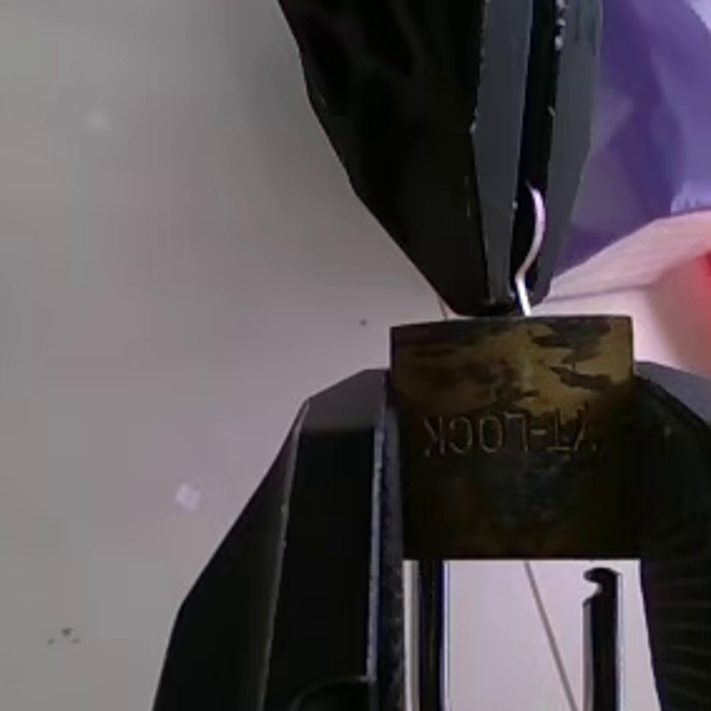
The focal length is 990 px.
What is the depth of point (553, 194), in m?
0.10
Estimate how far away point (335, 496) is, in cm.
7.2
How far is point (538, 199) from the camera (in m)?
0.10
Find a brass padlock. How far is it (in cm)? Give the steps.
Location: (511, 408)
Edge pixels: (512, 320), (512, 556)
Size in the image = 556 - 320 = 236 px
Real size ≈ 2.2 cm
Depth = focal length * real size / size in the image = 990 * 2.2 / 236 = 9.2 cm
